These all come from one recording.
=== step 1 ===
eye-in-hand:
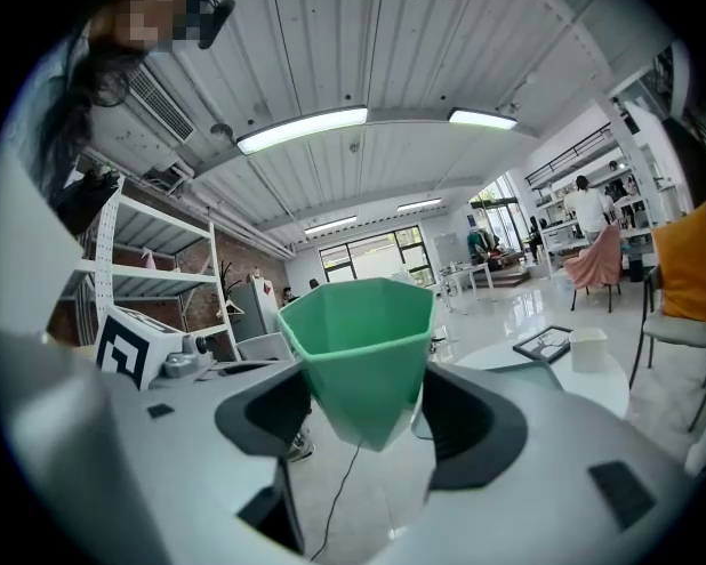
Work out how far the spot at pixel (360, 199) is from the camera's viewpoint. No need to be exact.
The camera is 3.3 m from the spot at pixel (360, 199).
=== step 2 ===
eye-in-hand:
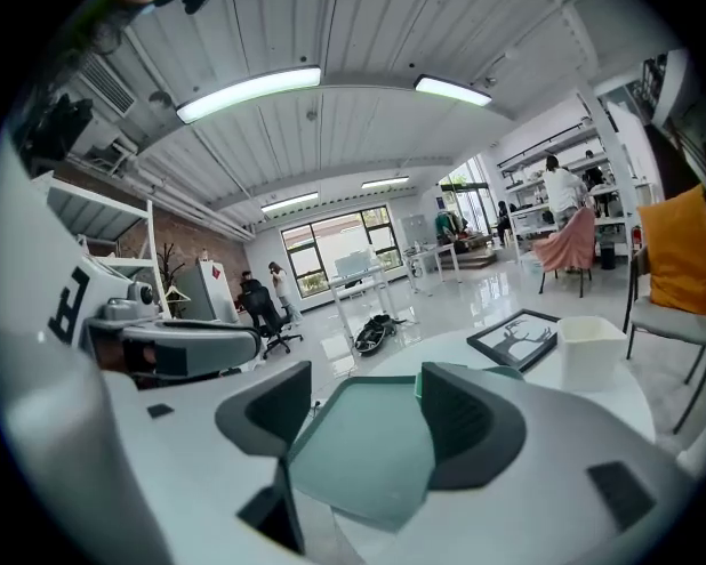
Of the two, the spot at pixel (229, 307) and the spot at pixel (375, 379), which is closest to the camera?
Pretty sure it's the spot at pixel (375, 379).
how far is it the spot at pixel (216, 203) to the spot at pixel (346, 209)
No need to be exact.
I get 3.1 m.
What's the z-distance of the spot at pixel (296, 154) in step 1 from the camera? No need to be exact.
It's roughly 1.9 m from the lens.
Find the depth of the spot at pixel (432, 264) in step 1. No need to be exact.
Looks like 4.6 m.
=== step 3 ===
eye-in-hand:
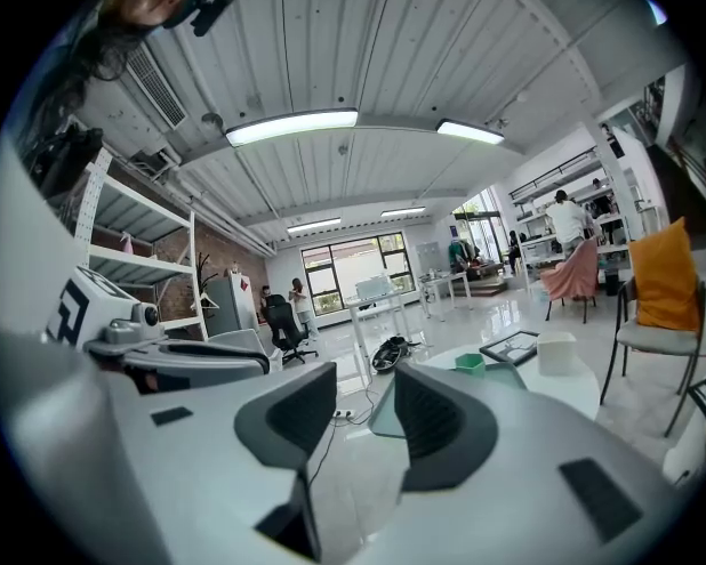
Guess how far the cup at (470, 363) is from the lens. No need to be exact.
Looks like 0.3 m.
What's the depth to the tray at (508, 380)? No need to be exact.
Depth: 0.3 m.
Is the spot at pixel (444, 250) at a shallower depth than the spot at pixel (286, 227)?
No.
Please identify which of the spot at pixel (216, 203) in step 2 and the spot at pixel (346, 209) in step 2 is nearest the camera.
The spot at pixel (216, 203) in step 2, by the look of it.
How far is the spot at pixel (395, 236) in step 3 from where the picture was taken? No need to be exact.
Roughly 4.6 m.
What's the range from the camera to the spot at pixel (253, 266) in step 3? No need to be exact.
Its depth is about 3.9 m.
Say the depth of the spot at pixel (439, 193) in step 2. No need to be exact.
4.6 m from the camera.
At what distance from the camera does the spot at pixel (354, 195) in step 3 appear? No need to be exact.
About 3.4 m from the camera.
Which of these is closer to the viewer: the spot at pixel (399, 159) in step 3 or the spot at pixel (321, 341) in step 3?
The spot at pixel (399, 159) in step 3 is closest.
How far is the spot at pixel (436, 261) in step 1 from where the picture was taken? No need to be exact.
Depth: 4.6 m.
